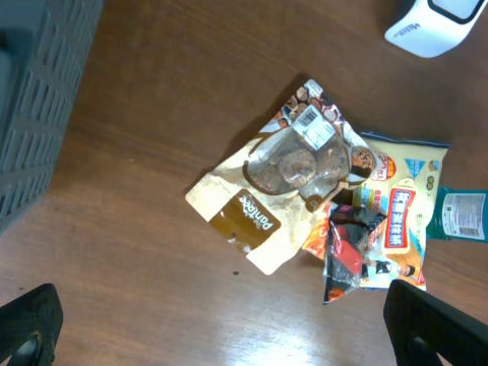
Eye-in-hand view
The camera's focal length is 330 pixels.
Operator: Guess the length of the snack packet located at (259,197). (in millimetres)
Robot: 220
Operator: Checking: how far is the snack packet located at (259,197) from my camera right now in millimetres?
Robot: 418
Operator: The snack packet located at (259,197) less wide than 63 mm? (Y/N)
Robot: N.
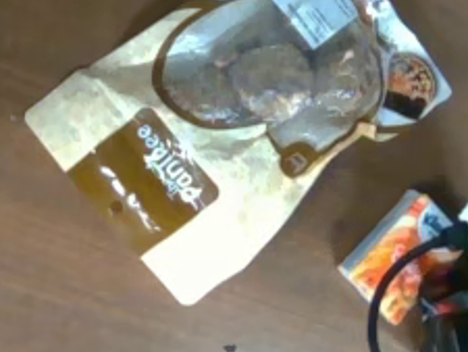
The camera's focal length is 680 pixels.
Operator: Guess the length of the packet located at (194,132). (in millimetres)
Robot: 225
Operator: Checking: how far is the packet located at (194,132) from my camera right now in millimetres?
Robot: 408
Operator: The packet located at (194,132) less wide than 300 mm? (Y/N)
Robot: Y.
